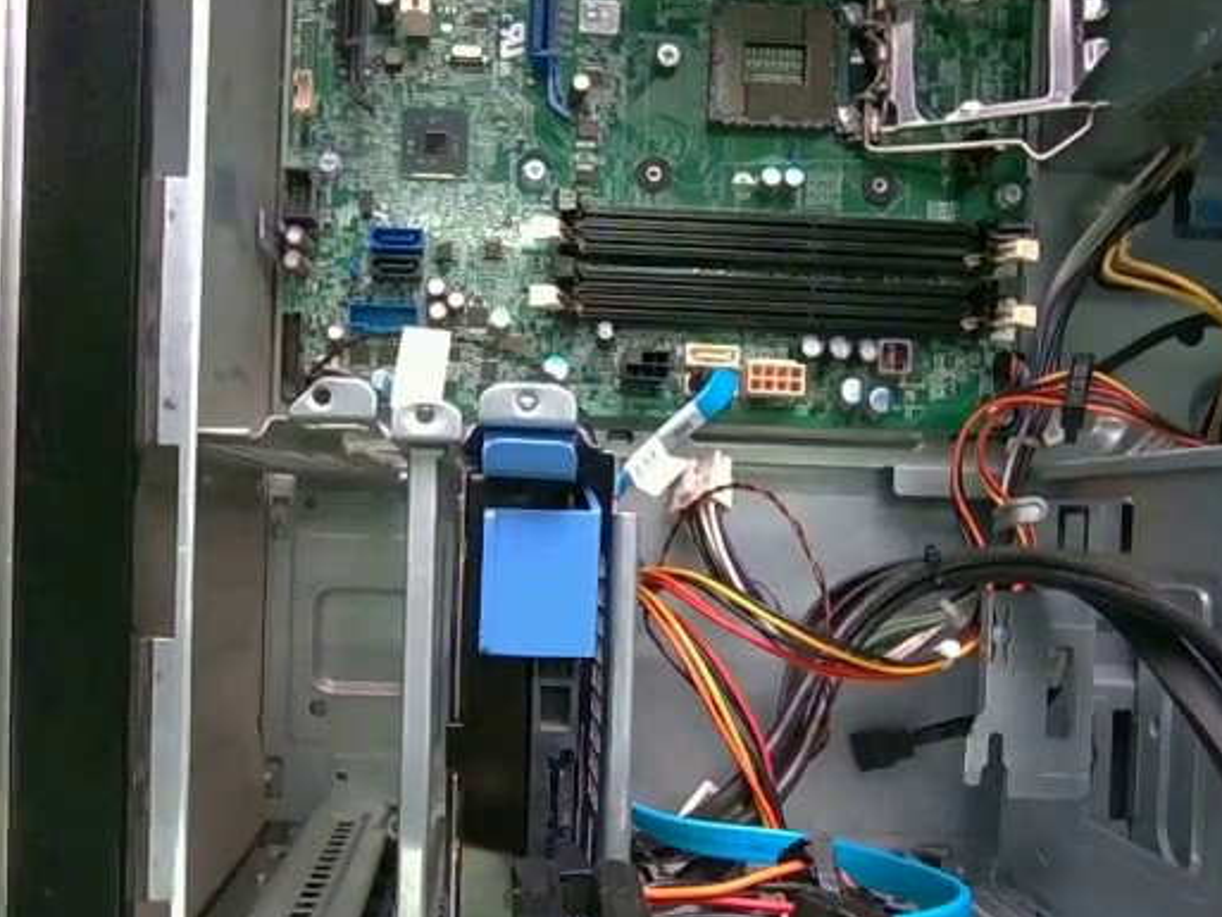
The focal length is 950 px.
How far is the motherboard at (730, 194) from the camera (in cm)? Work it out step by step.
Actual size ≈ 24.2 cm
Edges: (284, 194), (1025, 194)
Size in the image = 1025 − 284 = 741 px
Depth = focal length × actual size / size in the image = 950 × 24.2 / 741 = 31.0 cm
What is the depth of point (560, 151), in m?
0.306
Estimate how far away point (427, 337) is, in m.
0.249
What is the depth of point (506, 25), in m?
0.305
